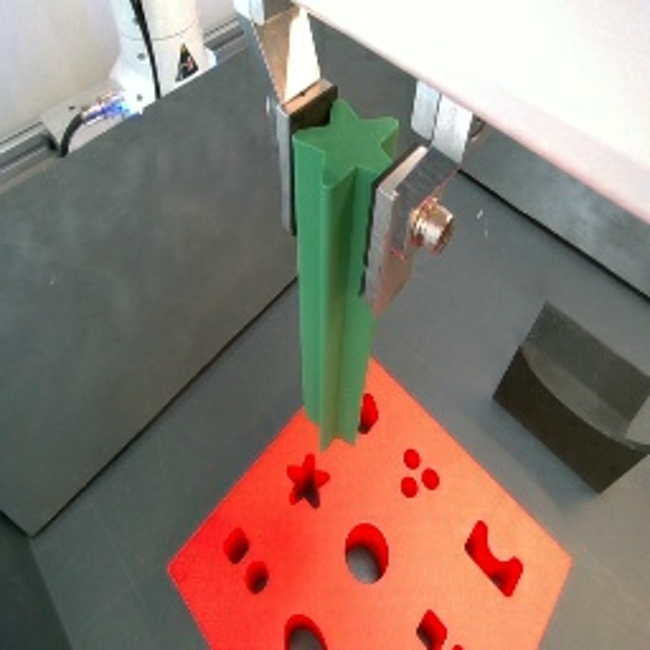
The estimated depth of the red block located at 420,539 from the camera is 0.323 m.
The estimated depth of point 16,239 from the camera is 0.347 m.
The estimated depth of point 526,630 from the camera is 0.294 m.
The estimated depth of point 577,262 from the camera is 0.536 m.
